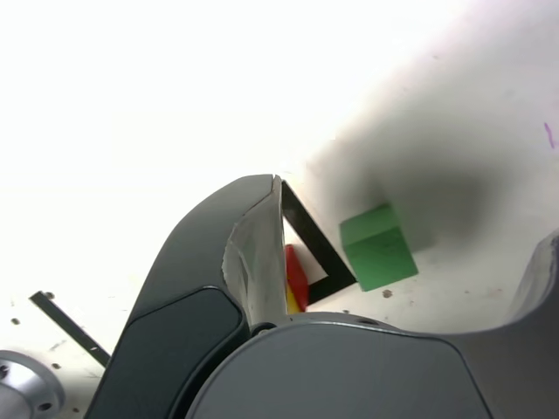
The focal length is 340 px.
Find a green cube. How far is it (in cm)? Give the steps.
Pixel: (377, 246)
Opposite edges: (362, 213), (390, 284)
Span in the image = sqrt((390 - 362)^2 + (284 - 213)^2) = 76 px
Physical span: about 5.4 cm
Distance from the camera = focal length * physical span / span in the image = 340 * 5.4 / 76 = 24.2 cm
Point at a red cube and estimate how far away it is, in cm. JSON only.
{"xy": [297, 272], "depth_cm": 27.2}
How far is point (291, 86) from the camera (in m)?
0.229
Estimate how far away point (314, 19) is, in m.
0.211
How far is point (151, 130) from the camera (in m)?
0.254
